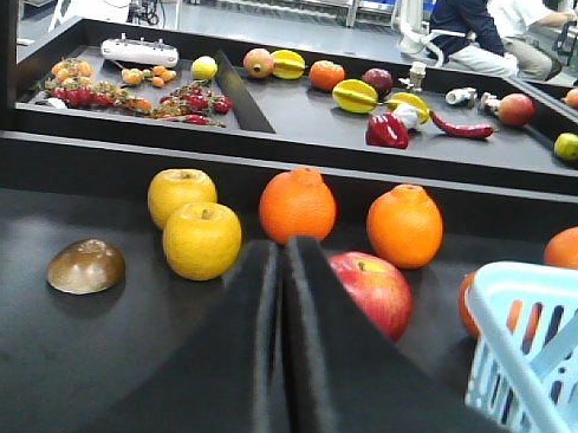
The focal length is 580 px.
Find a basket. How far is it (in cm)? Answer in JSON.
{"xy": [508, 280], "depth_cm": 42.9}
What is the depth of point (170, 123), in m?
0.861
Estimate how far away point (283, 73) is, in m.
1.486
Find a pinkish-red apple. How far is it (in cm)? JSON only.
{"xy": [372, 289], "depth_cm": 52.1}
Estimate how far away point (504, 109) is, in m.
1.380
